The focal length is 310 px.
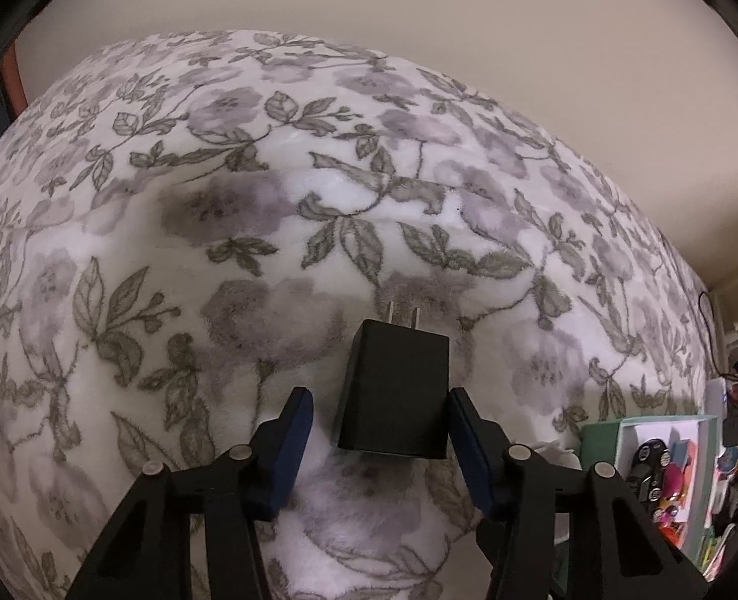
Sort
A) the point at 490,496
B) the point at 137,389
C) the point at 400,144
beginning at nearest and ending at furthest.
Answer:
1. the point at 490,496
2. the point at 137,389
3. the point at 400,144

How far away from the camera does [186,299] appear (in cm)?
12.9

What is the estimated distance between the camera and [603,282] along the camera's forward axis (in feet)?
0.648

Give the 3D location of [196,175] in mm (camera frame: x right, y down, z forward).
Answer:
(-107, -78, 156)

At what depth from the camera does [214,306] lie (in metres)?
0.131

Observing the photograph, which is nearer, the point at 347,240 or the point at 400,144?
the point at 347,240

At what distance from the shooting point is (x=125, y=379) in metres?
0.107

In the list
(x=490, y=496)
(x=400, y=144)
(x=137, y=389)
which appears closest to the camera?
(x=490, y=496)

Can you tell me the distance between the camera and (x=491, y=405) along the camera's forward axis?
141 mm

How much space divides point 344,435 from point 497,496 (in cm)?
5.6

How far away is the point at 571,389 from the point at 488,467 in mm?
127

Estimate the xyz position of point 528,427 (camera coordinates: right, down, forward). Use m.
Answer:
(0.087, 0.069, 0.140)

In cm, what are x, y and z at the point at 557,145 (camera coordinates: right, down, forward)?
(21.5, -18.2, 27.1)

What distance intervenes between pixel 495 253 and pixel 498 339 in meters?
0.054

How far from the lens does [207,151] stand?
0.166 metres

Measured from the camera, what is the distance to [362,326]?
4.66 inches

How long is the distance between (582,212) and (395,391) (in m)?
0.254

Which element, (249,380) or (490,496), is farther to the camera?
(249,380)

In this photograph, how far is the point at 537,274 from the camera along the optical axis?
17.7 centimetres

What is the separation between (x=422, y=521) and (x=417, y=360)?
0.257 ft

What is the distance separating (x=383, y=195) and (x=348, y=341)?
89 millimetres

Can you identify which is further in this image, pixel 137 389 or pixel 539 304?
pixel 539 304

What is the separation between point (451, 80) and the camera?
0.886ft
